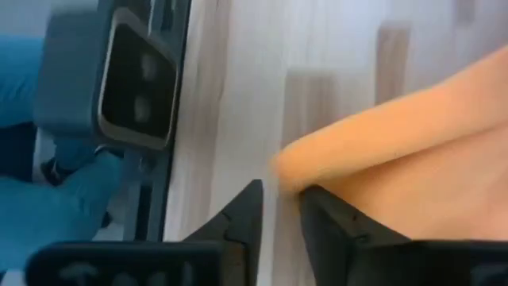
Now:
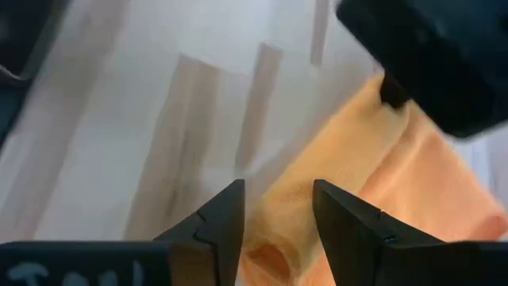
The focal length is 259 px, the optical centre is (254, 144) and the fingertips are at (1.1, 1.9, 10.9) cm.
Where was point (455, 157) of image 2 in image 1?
out of view
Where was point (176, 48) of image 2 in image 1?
[282, 65]
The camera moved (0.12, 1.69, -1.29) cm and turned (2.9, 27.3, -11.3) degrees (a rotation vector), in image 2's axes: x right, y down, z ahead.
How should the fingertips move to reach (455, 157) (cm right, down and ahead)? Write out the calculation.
In image 1: out of view, so can't triangulate
Depth ≈ 19.9 cm
Right of the camera ≈ 15.6 cm
Down from the camera ≈ 1.1 cm
Offset = (right, down, depth) − fingertips = (15.6, 1.1, 19.9) − (1.1, 1.9, 10.9) = (14.5, -0.8, 9.0) cm
Between the fingers? no
